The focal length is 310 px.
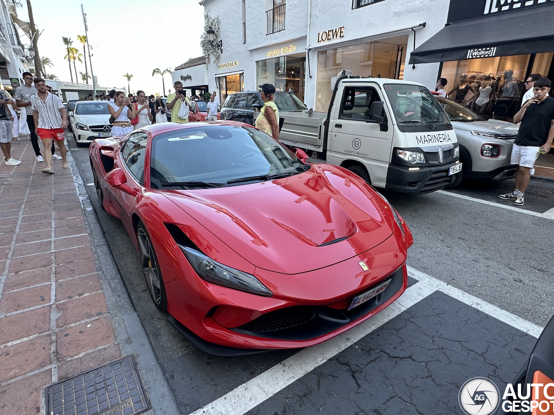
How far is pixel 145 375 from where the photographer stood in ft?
6.25

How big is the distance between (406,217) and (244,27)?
744 inches

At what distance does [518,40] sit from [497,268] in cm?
661

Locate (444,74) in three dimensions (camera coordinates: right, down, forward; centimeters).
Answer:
(536, -424, 991)

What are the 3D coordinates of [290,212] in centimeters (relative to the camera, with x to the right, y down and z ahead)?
(10, 4, 225)

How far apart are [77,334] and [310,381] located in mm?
1649

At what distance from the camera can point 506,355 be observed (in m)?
2.04

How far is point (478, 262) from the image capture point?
3.28 meters

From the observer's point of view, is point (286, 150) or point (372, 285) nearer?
point (372, 285)

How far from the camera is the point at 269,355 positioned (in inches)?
81.4

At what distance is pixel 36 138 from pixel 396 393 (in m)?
9.34

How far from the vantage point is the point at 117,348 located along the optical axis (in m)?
2.09

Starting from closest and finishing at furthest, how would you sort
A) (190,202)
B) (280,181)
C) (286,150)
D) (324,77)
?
(190,202)
(280,181)
(286,150)
(324,77)

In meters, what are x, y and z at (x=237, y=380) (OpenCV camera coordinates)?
(-0.24, 1.06, 1.88)

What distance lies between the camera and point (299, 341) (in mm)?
1740

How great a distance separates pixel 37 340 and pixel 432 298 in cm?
305

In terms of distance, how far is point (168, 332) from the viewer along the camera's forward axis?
2279mm

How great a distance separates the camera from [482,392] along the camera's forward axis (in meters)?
1.80

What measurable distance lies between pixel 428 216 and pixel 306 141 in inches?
116

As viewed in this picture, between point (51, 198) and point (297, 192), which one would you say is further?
point (51, 198)

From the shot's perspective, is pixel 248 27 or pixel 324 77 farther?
pixel 248 27

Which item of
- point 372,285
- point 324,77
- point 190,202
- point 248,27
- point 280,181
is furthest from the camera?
point 248,27

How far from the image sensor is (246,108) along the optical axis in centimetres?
1041
